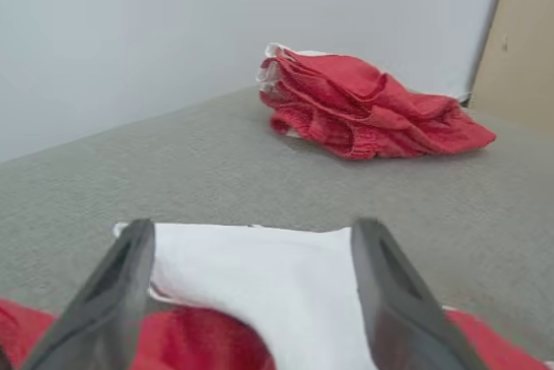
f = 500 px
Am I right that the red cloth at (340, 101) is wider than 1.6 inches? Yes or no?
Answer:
Yes.
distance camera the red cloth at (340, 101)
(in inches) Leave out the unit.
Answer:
14.6
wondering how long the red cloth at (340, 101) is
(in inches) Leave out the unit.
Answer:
6.5
